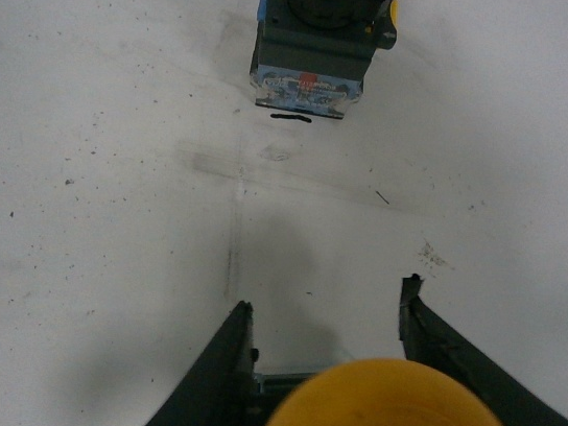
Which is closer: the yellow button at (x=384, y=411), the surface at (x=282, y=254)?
Depth-wise, of the yellow button at (x=384, y=411) and the surface at (x=282, y=254), the nearer is the yellow button at (x=384, y=411).
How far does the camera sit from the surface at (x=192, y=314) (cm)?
The z-distance from the camera to the surface at (x=192, y=314) is 12.5 cm.
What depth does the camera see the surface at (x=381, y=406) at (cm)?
The surface at (x=381, y=406) is at a depth of 5.8 cm.
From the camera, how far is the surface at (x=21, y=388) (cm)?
The distance from the camera to the surface at (x=21, y=388) is 11.5 cm.
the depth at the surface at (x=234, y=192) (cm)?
From the lens, the surface at (x=234, y=192) is about 13.7 cm away.
